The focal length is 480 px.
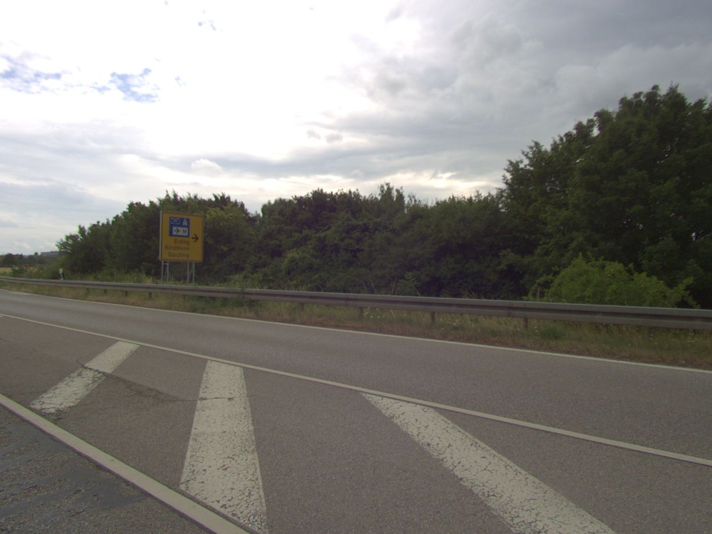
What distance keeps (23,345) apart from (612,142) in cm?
1807

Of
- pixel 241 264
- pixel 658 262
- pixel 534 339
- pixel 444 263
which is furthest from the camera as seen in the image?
pixel 241 264

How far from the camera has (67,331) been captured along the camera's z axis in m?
10.6

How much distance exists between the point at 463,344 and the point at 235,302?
802cm

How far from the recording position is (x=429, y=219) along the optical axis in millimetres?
22810

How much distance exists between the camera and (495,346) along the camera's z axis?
8.64 m

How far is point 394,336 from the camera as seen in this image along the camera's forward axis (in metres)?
9.88

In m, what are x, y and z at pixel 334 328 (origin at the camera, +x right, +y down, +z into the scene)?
(-0.51, 1.36, 11.14)

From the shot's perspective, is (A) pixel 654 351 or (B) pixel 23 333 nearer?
(A) pixel 654 351

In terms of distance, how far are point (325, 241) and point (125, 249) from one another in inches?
574

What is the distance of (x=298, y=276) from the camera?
82.2 ft

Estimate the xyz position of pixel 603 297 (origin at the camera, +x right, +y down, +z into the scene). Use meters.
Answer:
(4.88, 0.58, 9.94)

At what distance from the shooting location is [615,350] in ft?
25.7

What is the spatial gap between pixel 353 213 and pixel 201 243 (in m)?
11.6

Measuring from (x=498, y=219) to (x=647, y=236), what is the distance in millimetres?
7500

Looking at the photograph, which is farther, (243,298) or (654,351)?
(243,298)

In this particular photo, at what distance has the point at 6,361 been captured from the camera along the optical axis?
7.18 metres

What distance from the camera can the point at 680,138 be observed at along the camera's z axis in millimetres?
17344

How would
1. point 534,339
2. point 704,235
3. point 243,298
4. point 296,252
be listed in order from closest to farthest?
1. point 534,339
2. point 243,298
3. point 704,235
4. point 296,252

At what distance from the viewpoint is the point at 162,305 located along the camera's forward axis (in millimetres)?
16174

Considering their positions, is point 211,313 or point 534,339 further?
point 211,313

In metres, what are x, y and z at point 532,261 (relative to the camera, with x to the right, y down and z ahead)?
(6.93, -0.21, 19.61)

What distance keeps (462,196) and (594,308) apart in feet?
67.5
